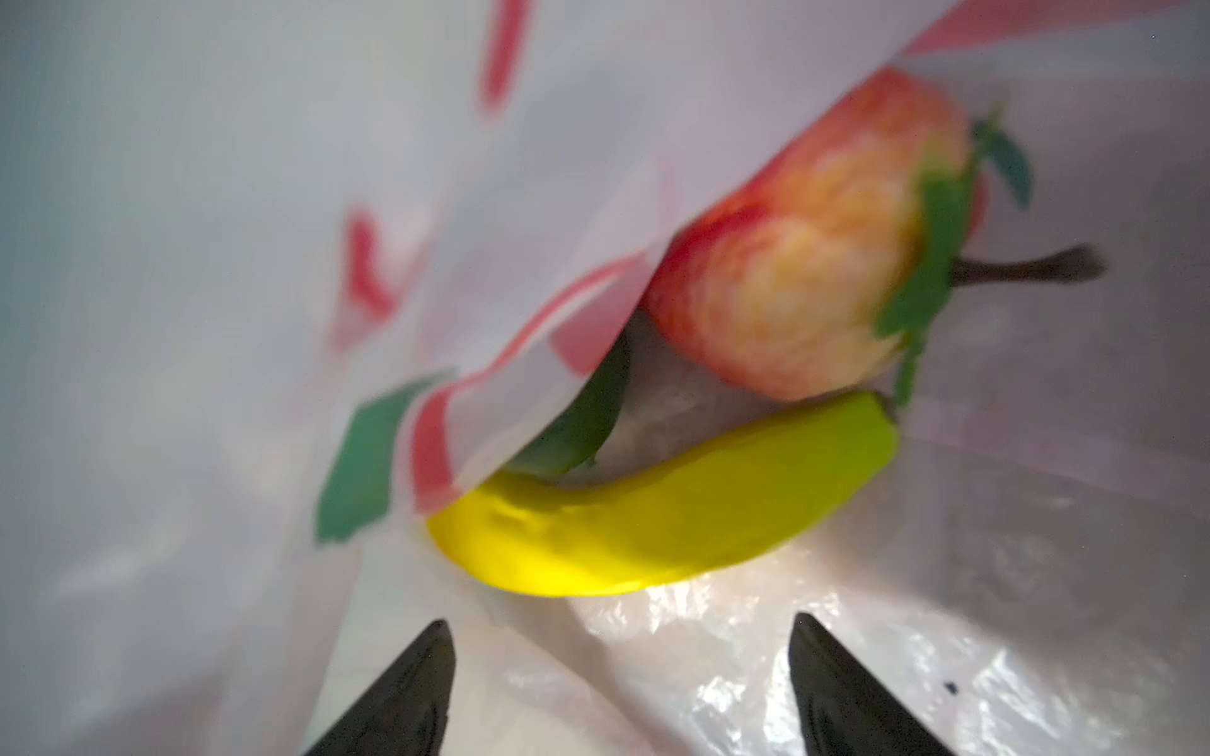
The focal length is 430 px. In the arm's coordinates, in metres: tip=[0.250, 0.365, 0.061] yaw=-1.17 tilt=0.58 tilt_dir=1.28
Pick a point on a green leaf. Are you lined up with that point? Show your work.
Green leaf: pixel (1002, 150)
Going straight down, the gripper lands at: (652, 573)
Gap right in the picture ≈ 0.071 m
Gap up in the picture ≈ 0.099 m
Picture right, in the arm's axes = (cos(yaw), sin(yaw)) = (cos(-1.17), sin(-1.17)) = (0.390, -0.921)
Picture up, in the arm's axes = (-sin(yaw), cos(yaw)) = (0.921, 0.390)
Move = gap right × picture right + gap up × picture up = 0.071 × (0.390, -0.921) + 0.099 × (0.921, 0.390) = (0.119, -0.027) m
Goal = tip + move = (0.250, 0.365) + (0.119, -0.027) = (0.369, 0.338) m
Length of the move = √(0.119² + (-0.027)²) = 0.122 m
Lined up (within 0.02 m)? 0.122 ≥ 0.02, so no
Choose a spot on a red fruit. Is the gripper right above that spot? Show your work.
Red fruit: pixel (788, 222)
Going straight down, the gripper lands at: (652, 573)
Gap right in the picture ≈ 0.032 m
Gap up in the picture ≈ 0.082 m
Picture right, in the arm's axes = (cos(yaw), sin(yaw)) = (cos(-1.17), sin(-1.17)) = (0.390, -0.921)
Picture up, in the arm's axes = (-sin(yaw), cos(yaw)) = (0.921, 0.390)
Move = gap right × picture right + gap up × picture up = 0.032 × (0.390, -0.921) + 0.082 × (0.921, 0.390) = (0.088, 0.003) m
Goal = tip + move = (0.250, 0.365) + (0.088, 0.003) = (0.338, 0.368) m
Length of the move = √(0.088² + 0.003²) = 0.088 m
Lined up (within 0.02 m)? 0.088 ≥ 0.02, so no
